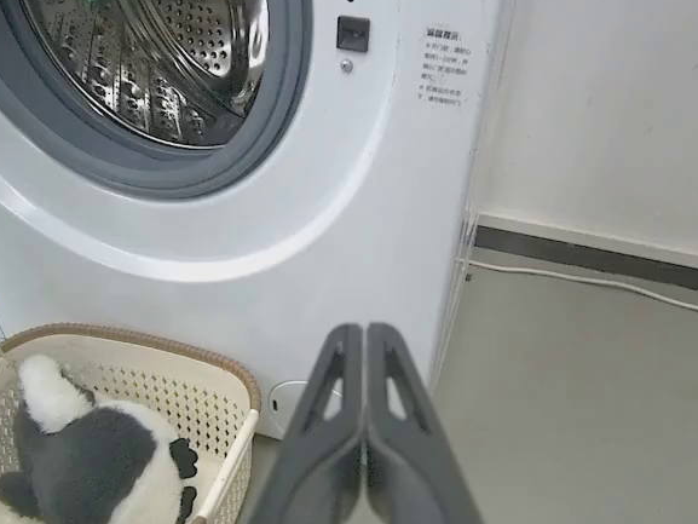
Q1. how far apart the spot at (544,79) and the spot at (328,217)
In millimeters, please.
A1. around 555 millimeters

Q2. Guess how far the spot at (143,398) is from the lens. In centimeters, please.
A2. around 66.9 centimeters

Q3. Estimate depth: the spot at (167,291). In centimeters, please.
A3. around 59.0 centimeters

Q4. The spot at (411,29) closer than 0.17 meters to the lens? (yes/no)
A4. no

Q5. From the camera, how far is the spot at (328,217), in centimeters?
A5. around 49.3 centimeters

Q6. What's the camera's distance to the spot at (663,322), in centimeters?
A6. around 94.0 centimeters

